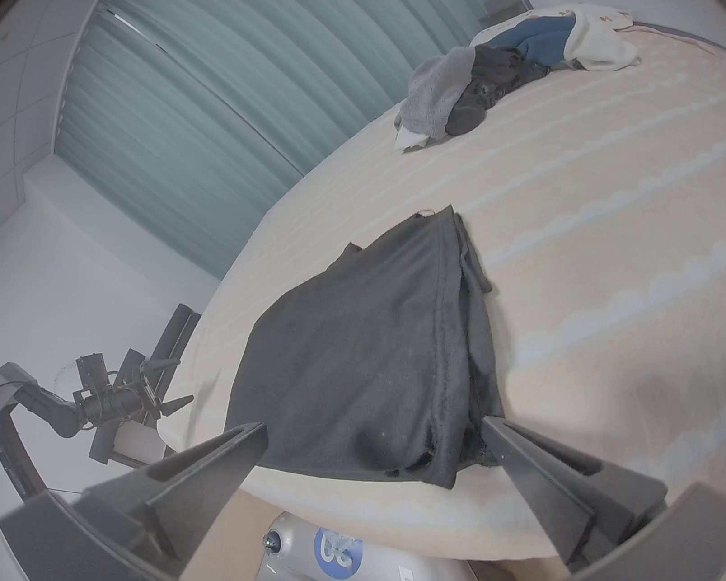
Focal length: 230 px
Estimate the distance from the camera to point (543, 472). Tell me briefly. Approximately 43 millimetres.
Check whether the distance from the camera to point (239, 156) is below 2000 millimetres. True or false? True
Along the viewing direction, how far away is point (532, 273)? Tell me briefly. Maybe 128 millimetres.
How far do you reckon point (295, 106) is from point (456, 289)? Answer in a sentence. I'd say 1683 millimetres.
What's the depth of point (399, 214) in this frame? Tell me briefly. 282 millimetres from the camera.
Does point (220, 224) appear deeper in the image than point (456, 289)? True or false? True
